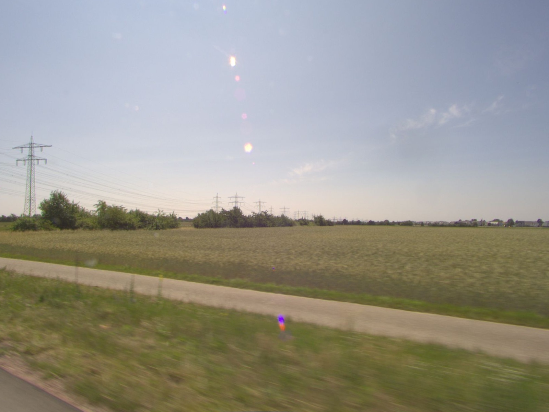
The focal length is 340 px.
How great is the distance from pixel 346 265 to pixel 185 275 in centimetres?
703

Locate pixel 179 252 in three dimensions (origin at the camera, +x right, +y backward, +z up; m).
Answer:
(-4.76, -16.68, -2.25)

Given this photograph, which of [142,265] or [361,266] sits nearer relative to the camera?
[361,266]

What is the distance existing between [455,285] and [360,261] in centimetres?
421

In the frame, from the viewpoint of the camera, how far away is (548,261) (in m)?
15.2

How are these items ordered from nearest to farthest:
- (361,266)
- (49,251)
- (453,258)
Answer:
(361,266)
(453,258)
(49,251)

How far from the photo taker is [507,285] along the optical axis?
10.3 meters

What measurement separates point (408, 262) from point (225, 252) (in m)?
8.95

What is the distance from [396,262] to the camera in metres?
14.5

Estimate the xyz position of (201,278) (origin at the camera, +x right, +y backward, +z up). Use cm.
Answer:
(-313, -1415, -295)

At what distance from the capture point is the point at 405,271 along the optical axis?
476 inches

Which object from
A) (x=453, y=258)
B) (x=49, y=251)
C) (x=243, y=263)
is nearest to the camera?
(x=243, y=263)

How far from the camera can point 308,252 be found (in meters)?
17.8

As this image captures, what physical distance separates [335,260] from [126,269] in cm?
1033

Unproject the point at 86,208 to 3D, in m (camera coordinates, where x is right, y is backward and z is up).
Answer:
(-30.07, -52.50, -0.32)

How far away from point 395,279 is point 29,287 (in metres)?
10.2

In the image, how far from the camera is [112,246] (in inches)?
802

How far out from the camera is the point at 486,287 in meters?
10.3

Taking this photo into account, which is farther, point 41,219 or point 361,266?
point 41,219

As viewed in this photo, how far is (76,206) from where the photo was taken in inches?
1889

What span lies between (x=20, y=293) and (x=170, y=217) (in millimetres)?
56746

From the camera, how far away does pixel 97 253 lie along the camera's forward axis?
19495 mm

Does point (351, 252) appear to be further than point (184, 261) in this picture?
Yes
